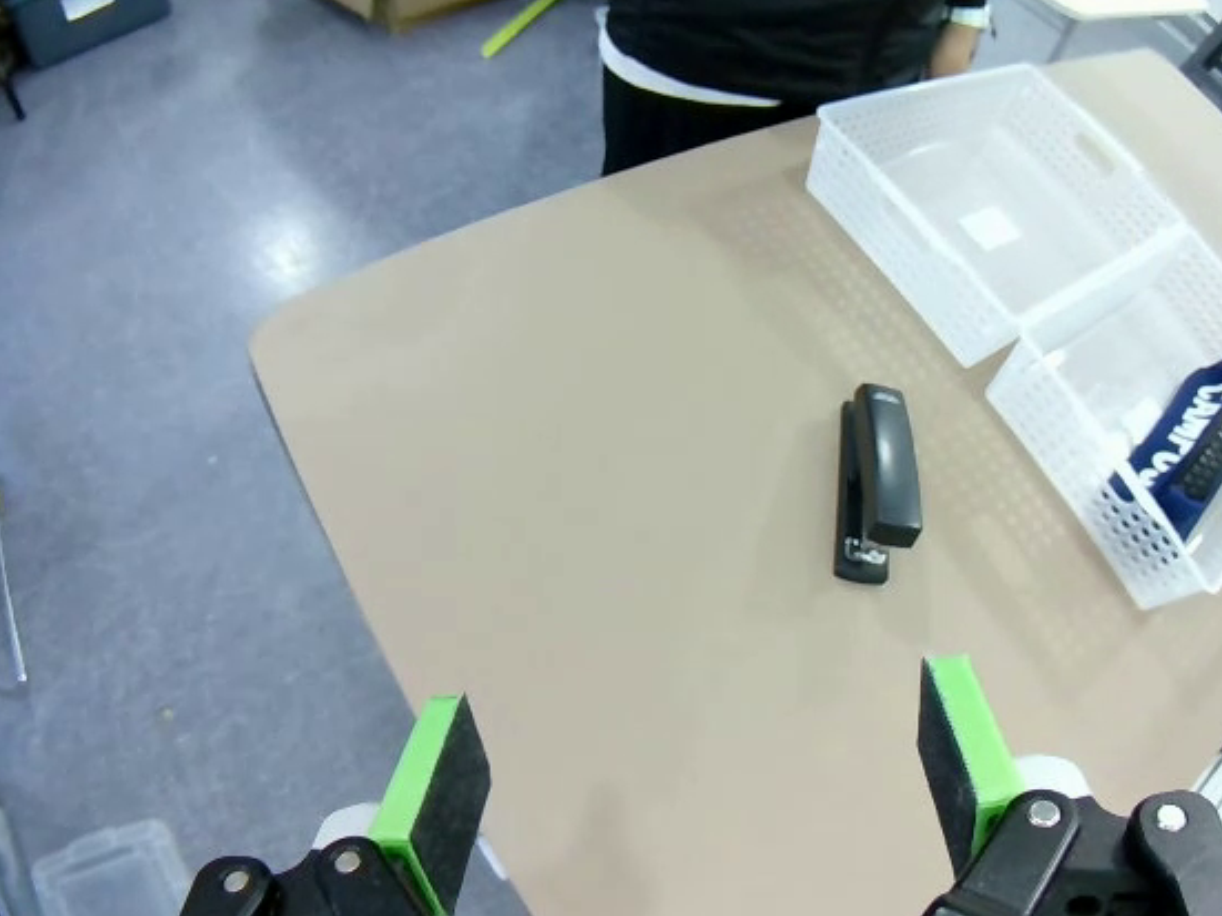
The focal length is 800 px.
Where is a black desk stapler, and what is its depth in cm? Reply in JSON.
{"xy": [879, 493], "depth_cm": 42.1}
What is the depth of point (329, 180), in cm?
171.7
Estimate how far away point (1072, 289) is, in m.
0.50
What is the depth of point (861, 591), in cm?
45.6
